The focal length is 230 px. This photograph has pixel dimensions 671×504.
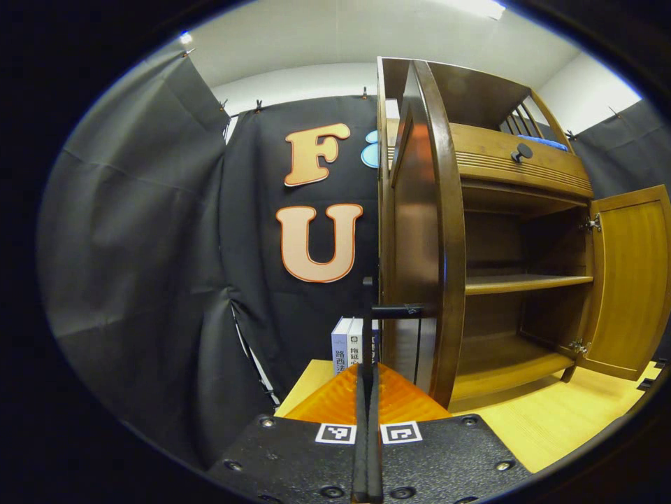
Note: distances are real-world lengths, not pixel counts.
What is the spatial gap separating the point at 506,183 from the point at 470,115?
0.671m

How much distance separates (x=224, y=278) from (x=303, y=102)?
105.9 centimetres

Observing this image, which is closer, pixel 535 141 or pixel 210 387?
pixel 535 141

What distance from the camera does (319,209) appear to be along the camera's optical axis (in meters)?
0.853

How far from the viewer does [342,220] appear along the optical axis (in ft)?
2.735

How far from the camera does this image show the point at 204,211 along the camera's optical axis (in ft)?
2.548

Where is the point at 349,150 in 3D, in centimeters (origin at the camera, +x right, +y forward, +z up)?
(4.5, 83.1, 47.4)

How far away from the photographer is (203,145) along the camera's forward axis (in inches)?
28.95

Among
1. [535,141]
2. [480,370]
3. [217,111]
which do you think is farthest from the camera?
[217,111]

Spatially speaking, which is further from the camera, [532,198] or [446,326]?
[532,198]

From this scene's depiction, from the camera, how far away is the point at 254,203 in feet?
2.996

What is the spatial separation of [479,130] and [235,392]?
4.107ft

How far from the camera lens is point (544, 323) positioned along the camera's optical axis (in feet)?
1.504

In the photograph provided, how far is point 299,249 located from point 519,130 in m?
1.061

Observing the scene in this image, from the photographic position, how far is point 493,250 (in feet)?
2.015

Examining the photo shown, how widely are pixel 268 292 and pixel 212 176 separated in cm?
62.8

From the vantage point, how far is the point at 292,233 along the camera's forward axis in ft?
2.863

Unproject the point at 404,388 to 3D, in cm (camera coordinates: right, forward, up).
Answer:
(3.0, 8.6, -7.6)

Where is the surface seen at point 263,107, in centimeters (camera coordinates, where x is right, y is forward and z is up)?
(-45.1, 97.9, 92.3)

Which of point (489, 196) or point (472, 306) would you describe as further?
point (472, 306)

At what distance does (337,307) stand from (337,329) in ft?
1.098

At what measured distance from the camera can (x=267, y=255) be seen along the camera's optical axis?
2.984 feet

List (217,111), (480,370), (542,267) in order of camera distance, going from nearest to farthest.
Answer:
1. (480,370)
2. (542,267)
3. (217,111)
